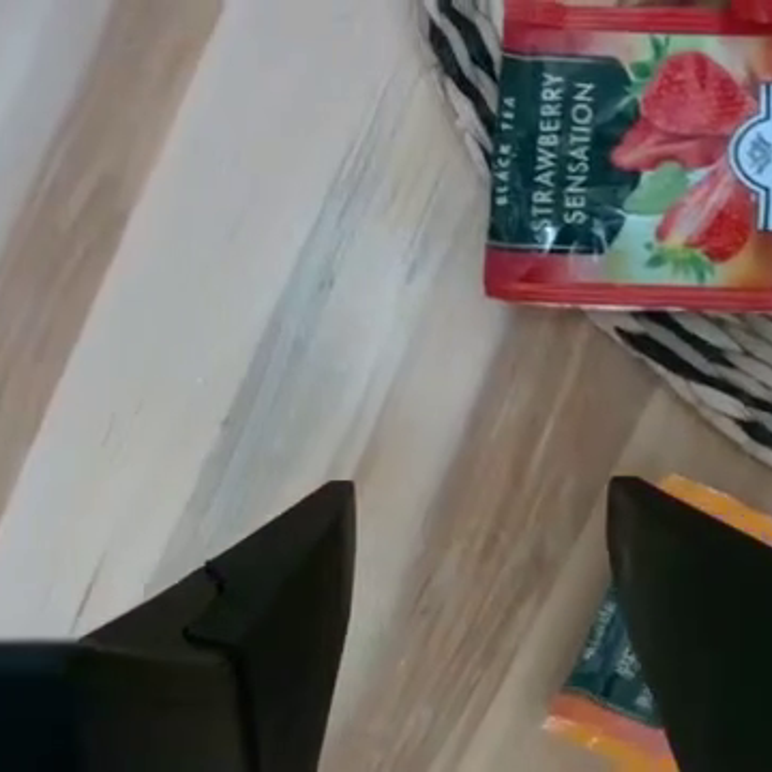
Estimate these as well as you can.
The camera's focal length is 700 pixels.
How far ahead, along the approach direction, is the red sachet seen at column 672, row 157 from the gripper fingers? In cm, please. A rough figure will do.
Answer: 5
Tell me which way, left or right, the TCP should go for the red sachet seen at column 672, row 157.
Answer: right
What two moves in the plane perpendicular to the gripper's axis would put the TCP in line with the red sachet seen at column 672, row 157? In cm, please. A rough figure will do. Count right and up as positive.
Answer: [4, 5]
